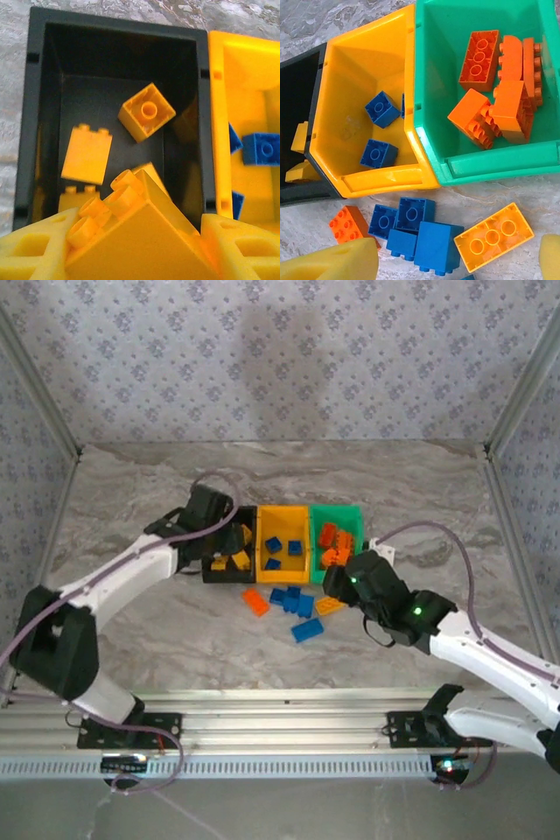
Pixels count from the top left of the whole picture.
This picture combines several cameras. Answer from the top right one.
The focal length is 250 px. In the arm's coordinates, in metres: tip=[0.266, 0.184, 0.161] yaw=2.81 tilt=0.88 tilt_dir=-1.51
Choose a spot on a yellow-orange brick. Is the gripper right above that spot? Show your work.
Yellow-orange brick: pixel (495, 235)
Where the gripper would land: (529, 245)
Error right in the image: about -0.025 m
Error up in the image: about 0.008 m
Image right, in the arm's axes = (cos(yaw), sin(yaw)) = (cos(2.81), sin(2.81)) = (-0.946, 0.326)
Image up, in the arm's axes = (-sin(yaw), cos(yaw)) = (-0.326, -0.946)
Move = error right * image right + error up * image up = -0.025 * (-0.946, 0.326) + 0.008 * (-0.326, -0.946) = (0.021, -0.016) m
Target = tip + move = (0.266, 0.184) + (0.021, -0.016) = (0.287, 0.168) m
Distance to move = sqrt(0.021^2 + (-0.016)^2) = 0.026 m
Lined up (within 0.02 m)? 0.026 >= 0.02, so no
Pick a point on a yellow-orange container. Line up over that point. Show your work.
Yellow-orange container: pixel (345, 83)
Where the gripper would land: (529, 245)
Error right in the image: about -0.179 m
Error up in the image: about 0.183 m
Image right, in the arm's axes = (cos(yaw), sin(yaw)) = (cos(2.81), sin(2.81)) = (-0.946, 0.326)
Image up, in the arm's axes = (-sin(yaw), cos(yaw)) = (-0.326, -0.946)
Move = error right * image right + error up * image up = -0.179 * (-0.946, 0.326) + 0.183 * (-0.326, -0.946) = (0.110, -0.231) m
Target = tip + move = (0.266, 0.184) + (0.110, -0.231) = (0.376, -0.047) m
Distance to move = sqrt(0.110^2 + (-0.231)^2) = 0.256 m
Lined up before the move (within 0.02 m)? 0.256 >= 0.02, so no
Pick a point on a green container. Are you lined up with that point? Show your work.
Green container: pixel (506, 168)
Where the gripper would land: (529, 245)
Error right in the image: about -0.005 m
Error up in the image: about 0.062 m
Image right, in the arm's axes = (cos(yaw), sin(yaw)) = (cos(2.81), sin(2.81)) = (-0.946, 0.326)
Image up, in the arm's axes = (-sin(yaw), cos(yaw)) = (-0.326, -0.946)
Move = error right * image right + error up * image up = -0.005 * (-0.946, 0.326) + 0.062 * (-0.326, -0.946) = (-0.015, -0.060) m
Target = tip + move = (0.266, 0.184) + (-0.015, -0.060) = (0.251, 0.124) m
Distance to move = sqrt((-0.015)^2 + (-0.060)^2) = 0.062 m
Lined up (within 0.02 m)? 0.062 >= 0.02, so no
